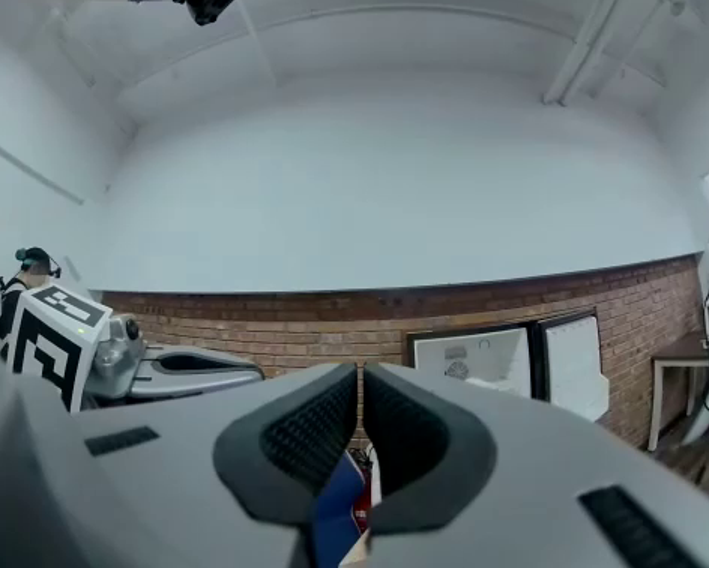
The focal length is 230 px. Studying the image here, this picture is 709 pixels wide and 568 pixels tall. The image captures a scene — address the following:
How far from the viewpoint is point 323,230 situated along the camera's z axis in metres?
1.07

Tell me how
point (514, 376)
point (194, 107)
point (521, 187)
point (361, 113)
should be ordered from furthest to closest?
point (194, 107)
point (361, 113)
point (521, 187)
point (514, 376)

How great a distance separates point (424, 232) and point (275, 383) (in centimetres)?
104.2

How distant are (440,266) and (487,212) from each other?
1.289ft

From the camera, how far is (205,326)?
118.7 cm

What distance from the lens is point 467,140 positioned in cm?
108.4

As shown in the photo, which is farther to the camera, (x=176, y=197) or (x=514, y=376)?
(x=176, y=197)

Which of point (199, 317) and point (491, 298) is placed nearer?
point (491, 298)

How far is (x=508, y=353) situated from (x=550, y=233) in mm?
736

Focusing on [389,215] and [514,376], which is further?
[389,215]

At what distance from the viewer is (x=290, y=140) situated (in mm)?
1182

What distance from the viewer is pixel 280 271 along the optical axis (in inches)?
41.69

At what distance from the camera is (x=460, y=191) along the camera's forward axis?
1039 millimetres

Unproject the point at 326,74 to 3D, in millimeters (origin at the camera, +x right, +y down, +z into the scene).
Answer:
(-214, -1549, 1269)

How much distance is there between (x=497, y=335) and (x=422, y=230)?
0.58 metres

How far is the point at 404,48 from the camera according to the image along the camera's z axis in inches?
43.92

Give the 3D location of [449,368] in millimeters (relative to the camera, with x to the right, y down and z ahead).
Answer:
(372, 340, 844)

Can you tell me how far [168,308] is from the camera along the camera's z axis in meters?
1.23

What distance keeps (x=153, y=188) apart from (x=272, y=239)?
116.8 cm

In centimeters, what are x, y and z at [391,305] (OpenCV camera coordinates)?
(18.1, 10.9, 111.3)

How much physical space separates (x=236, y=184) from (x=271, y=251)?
517mm

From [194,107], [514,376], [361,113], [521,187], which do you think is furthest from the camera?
[194,107]

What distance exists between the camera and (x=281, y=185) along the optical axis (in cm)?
113.5
